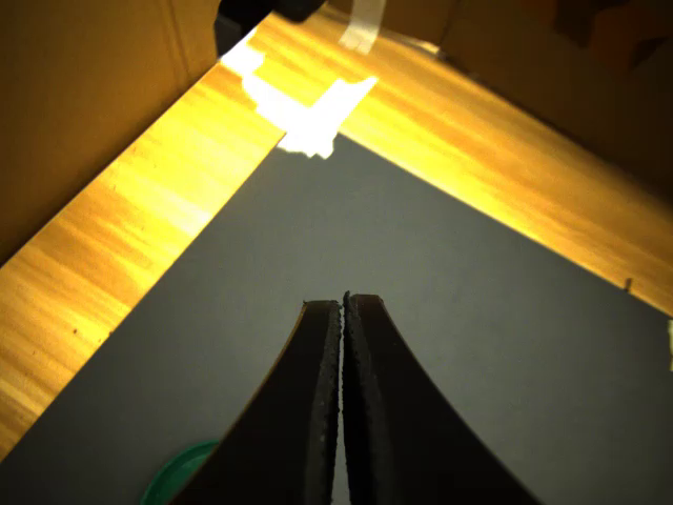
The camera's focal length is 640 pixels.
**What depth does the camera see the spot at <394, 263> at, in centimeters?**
It's 41.5 cm away.

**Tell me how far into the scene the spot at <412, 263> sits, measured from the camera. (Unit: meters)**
It's about 0.413 m away.

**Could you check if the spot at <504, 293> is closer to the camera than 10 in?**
Nope.

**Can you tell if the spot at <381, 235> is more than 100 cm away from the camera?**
Nope.

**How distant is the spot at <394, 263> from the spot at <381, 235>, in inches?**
About 0.9 in apart.

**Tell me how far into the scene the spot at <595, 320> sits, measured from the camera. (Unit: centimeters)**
41.5 cm from the camera.

